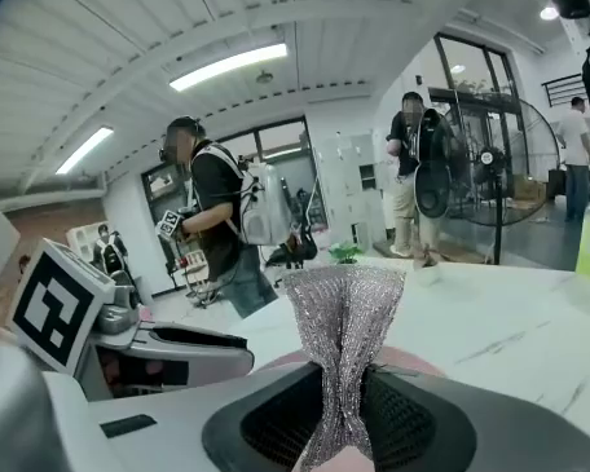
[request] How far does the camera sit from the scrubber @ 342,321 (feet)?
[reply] About 0.3 ft.
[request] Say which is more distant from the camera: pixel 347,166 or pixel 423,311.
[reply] Pixel 347,166.
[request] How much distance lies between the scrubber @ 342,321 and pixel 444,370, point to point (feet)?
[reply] About 0.6 ft.
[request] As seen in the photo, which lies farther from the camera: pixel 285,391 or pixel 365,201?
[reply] Pixel 365,201.
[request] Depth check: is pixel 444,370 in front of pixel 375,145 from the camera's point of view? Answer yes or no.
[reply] Yes.
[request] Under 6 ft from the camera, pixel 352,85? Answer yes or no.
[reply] No.
